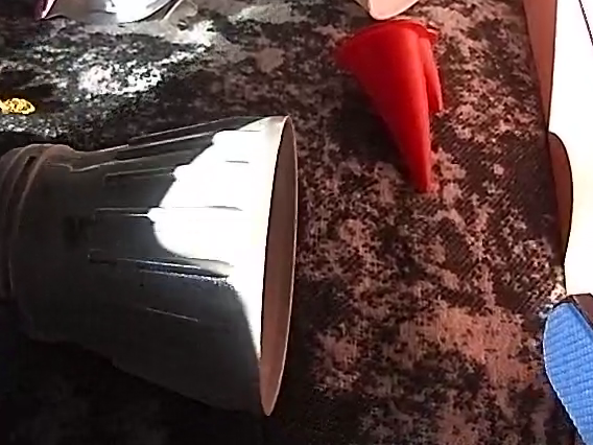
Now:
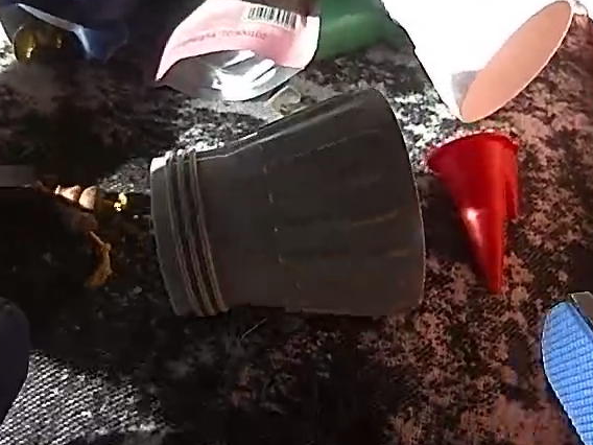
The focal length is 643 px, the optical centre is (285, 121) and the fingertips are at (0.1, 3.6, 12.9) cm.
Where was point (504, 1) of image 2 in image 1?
out of view
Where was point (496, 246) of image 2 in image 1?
[421, 141]
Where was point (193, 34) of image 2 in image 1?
out of view
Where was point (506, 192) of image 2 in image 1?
[428, 85]
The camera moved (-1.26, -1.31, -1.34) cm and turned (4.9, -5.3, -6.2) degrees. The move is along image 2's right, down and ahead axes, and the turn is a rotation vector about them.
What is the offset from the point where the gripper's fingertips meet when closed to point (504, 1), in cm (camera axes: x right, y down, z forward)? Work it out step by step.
In image 1: out of view, so can't triangulate
Estimated depth ~ 21.7 cm
Right of the camera ~ 7.8 cm
Down from the camera ~ -4.3 cm
From the fingertips = (right, down, depth) - fingertips = (7.8, -4.3, 21.7) - (0.1, 3.6, 12.9) = (7.7, -7.9, 8.8) cm
Between the fingers? no
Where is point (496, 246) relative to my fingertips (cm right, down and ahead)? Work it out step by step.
In image 1: (421, 141)
Lens distortion: too large to triangulate
Estimated depth ~ 19.9 cm
Right of the camera ~ 6.9 cm
Down from the camera ~ 4.1 cm
From the fingertips = (right, down, depth) - fingertips = (6.9, 4.1, 19.9) - (0.1, 3.6, 12.9) = (6.8, 0.5, 7.0) cm
Between the fingers? no
